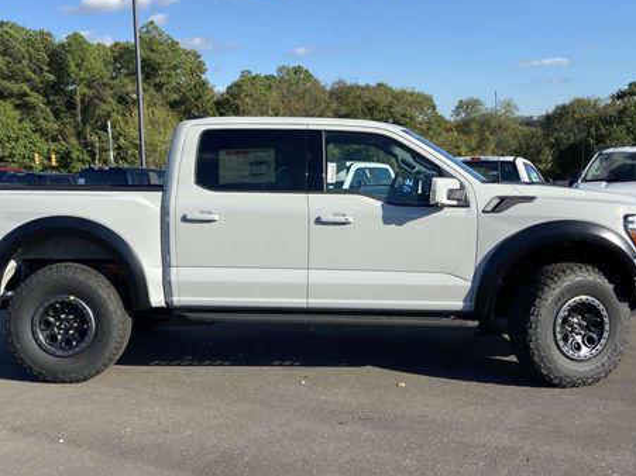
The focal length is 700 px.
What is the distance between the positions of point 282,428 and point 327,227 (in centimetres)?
155

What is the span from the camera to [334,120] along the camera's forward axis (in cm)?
548

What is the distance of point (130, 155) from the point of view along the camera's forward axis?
40.7 metres

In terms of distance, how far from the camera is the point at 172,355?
638cm

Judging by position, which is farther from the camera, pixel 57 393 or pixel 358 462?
pixel 57 393

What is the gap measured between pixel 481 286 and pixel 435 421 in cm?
116

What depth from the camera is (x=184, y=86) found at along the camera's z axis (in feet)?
219

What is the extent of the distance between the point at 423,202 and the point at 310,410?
1746mm

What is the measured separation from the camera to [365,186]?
5504 mm

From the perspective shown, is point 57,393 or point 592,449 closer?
point 592,449

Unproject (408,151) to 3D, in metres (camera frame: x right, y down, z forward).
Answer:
(0.70, -0.67, 5.43)

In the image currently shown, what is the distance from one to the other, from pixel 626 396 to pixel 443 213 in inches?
74.2

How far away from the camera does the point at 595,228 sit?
5228mm

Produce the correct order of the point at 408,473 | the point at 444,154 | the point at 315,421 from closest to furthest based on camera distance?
the point at 408,473
the point at 315,421
the point at 444,154

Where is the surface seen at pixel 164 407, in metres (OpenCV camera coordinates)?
(-1.10, 1.22, 4.98)

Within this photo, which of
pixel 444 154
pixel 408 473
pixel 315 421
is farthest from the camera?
pixel 444 154

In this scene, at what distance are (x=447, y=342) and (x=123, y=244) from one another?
3.32 meters

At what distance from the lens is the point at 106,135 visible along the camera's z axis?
5997 centimetres

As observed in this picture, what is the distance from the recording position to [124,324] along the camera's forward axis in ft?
18.0

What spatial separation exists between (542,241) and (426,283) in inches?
35.4

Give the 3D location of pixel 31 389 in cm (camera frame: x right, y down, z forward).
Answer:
(-224, 119, 540)

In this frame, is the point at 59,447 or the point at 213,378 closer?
the point at 59,447

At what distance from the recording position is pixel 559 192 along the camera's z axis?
537cm
